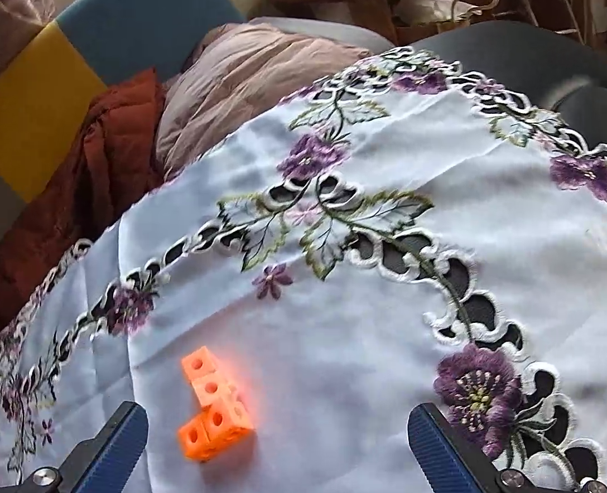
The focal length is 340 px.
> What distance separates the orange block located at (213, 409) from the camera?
It's roughly 16.7 cm from the lens.
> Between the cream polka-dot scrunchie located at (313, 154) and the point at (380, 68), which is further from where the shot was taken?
I'd need a view that shows the cream polka-dot scrunchie, and this one doesn't.
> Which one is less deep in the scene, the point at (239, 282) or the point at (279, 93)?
That would be the point at (239, 282).
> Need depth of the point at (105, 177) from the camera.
51.6 cm from the camera.
